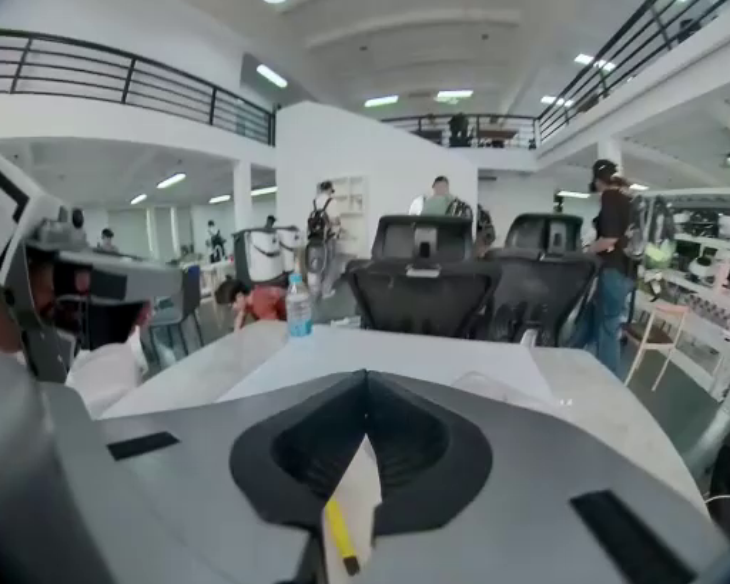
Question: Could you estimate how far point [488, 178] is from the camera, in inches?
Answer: About 162.3 in from the camera.

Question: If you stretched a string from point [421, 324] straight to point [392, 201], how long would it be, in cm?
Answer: That's roughly 303.0 cm.

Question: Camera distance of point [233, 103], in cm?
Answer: 276.2 cm from the camera.

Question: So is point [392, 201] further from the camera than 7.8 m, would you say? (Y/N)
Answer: N

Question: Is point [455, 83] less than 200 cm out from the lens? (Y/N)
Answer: N

